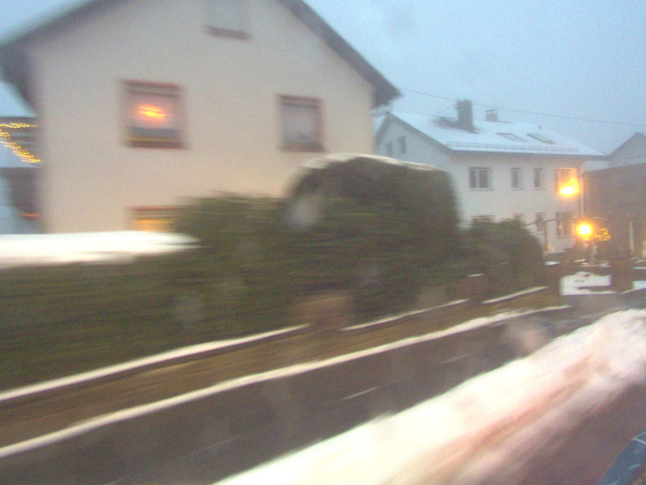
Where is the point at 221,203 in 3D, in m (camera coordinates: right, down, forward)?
(-2.42, -0.89, 9.68)

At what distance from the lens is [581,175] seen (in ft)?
90.8

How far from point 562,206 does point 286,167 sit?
23570 mm

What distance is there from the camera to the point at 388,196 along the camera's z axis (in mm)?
5579

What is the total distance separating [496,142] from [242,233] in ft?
80.0

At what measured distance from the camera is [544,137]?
28559mm

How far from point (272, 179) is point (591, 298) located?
27.8 ft

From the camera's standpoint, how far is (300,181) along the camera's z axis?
608 centimetres

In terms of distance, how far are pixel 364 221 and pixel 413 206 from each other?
3.36ft

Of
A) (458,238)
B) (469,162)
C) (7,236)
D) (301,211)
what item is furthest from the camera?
(469,162)

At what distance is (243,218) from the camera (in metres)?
4.22

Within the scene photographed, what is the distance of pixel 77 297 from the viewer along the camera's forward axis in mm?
3133

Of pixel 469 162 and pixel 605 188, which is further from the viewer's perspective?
pixel 605 188

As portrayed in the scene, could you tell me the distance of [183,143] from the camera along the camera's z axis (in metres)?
9.25

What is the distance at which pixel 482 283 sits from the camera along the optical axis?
23.1ft

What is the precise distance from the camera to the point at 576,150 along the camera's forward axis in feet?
88.8

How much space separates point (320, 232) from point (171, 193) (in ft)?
18.6

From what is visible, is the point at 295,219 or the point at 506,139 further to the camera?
the point at 506,139

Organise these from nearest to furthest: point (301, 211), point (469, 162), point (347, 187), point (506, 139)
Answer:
point (301, 211) → point (347, 187) → point (469, 162) → point (506, 139)

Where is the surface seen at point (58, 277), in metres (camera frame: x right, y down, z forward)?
(-2.00, 0.25, 3.07)

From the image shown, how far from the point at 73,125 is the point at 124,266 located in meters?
6.65

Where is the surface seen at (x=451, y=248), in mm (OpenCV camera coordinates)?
(2130, 86, 6757)

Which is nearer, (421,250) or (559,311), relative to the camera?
(421,250)
